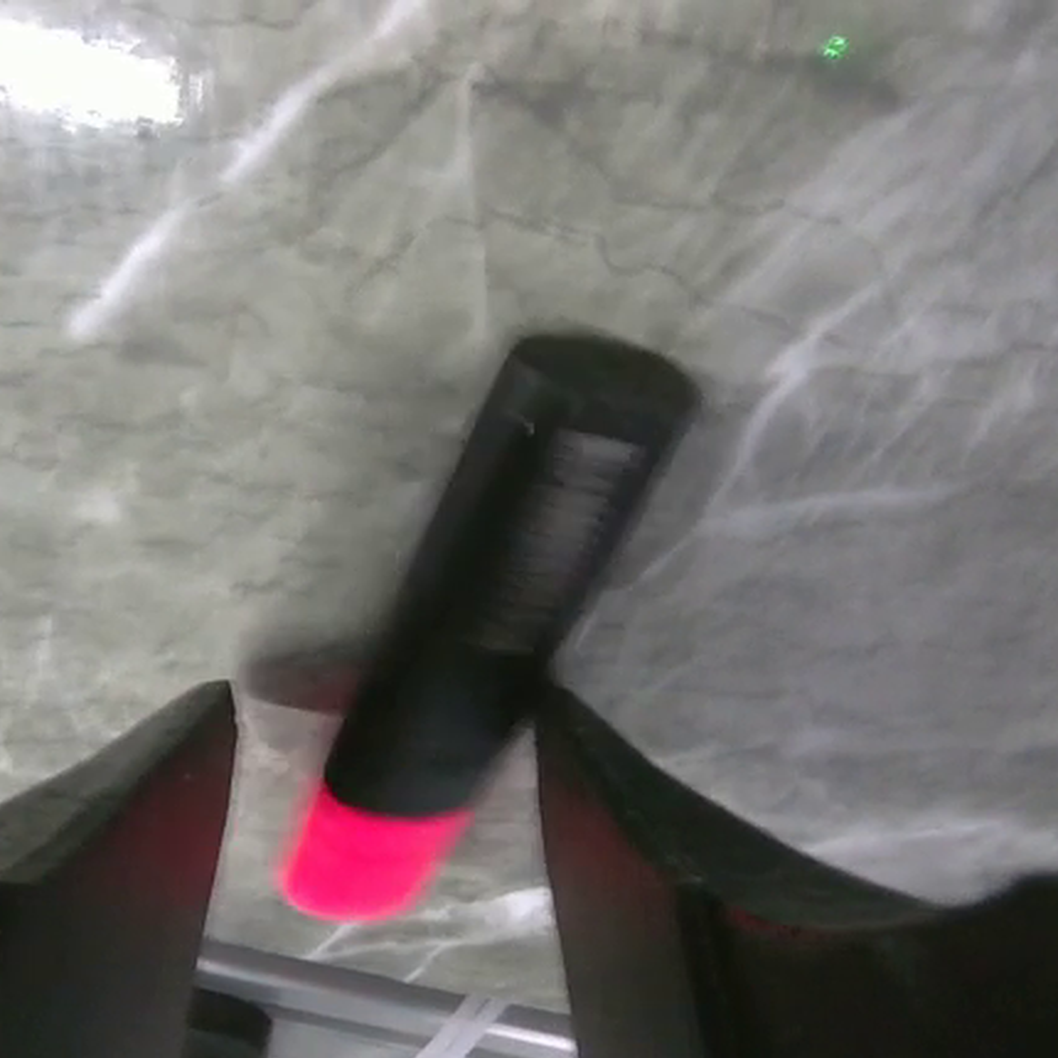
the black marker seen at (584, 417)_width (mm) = 23
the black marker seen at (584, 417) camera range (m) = 0.11
